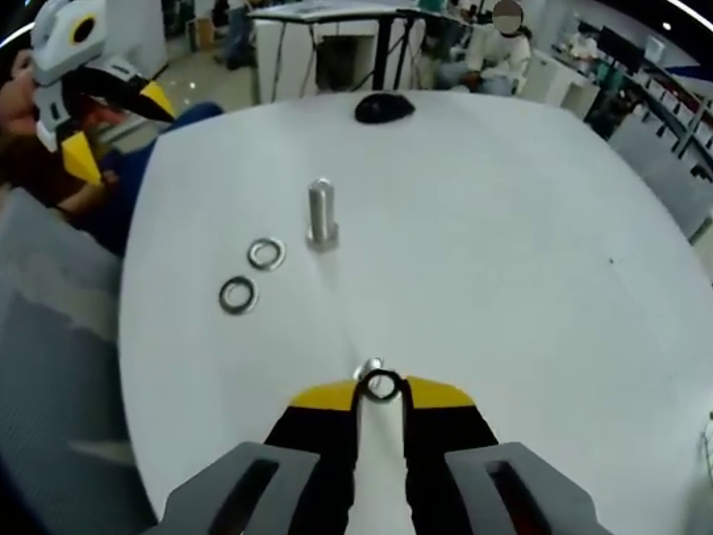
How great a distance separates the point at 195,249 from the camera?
0.247 meters

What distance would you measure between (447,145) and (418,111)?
11.7cm

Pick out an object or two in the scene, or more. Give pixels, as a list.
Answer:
- small dark ring washer (380, 385)

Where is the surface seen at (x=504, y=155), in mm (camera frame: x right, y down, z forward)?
(239, -181, 380)

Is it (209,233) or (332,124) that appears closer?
(209,233)

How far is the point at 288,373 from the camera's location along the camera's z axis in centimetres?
19.3

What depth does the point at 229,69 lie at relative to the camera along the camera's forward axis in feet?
8.578

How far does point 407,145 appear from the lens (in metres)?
0.363

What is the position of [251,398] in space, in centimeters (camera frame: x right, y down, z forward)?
(-7.8, 9.8, 18.0)

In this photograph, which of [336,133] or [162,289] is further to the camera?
[336,133]

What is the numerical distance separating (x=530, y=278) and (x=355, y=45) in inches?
88.23

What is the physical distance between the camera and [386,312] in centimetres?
22.5

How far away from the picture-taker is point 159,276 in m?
0.227

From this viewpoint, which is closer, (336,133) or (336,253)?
(336,253)

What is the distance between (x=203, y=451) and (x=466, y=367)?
217 millimetres

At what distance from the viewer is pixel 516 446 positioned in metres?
0.053

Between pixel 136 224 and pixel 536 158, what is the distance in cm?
62.4

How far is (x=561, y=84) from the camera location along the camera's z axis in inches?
74.76
